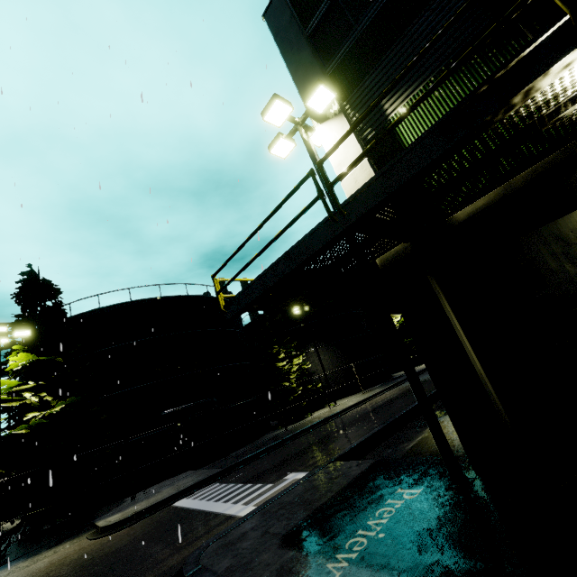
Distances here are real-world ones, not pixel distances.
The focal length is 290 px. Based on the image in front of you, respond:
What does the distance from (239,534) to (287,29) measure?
1451cm

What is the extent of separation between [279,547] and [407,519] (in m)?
2.49

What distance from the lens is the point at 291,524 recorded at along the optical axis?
20.7ft

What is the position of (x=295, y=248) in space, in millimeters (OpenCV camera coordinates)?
(126, -745, 5359)

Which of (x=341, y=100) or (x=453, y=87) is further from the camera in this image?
(x=341, y=100)

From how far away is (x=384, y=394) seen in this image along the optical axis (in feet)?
80.0

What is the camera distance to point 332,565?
14.7 feet

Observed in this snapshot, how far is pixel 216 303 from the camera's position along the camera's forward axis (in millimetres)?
25672

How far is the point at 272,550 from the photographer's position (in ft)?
18.1

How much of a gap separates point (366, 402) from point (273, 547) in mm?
19026

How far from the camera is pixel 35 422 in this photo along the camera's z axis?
13742mm

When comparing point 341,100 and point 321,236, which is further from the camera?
point 341,100

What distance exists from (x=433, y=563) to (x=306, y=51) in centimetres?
1207

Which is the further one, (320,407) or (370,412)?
(320,407)

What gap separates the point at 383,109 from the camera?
7.25 m

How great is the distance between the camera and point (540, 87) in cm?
295

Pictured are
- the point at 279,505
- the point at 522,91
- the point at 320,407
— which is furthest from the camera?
the point at 320,407

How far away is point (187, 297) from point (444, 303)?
68.5 feet

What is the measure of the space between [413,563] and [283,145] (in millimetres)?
9962

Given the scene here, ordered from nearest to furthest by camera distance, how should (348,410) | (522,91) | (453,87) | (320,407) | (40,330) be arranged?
(522,91) → (453,87) → (40,330) → (348,410) → (320,407)

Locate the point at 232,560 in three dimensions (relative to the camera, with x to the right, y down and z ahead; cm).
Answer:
(-111, 534, 566)

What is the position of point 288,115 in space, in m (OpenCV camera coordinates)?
(-0.01, -4.90, 8.19)

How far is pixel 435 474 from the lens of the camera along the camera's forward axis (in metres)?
6.32
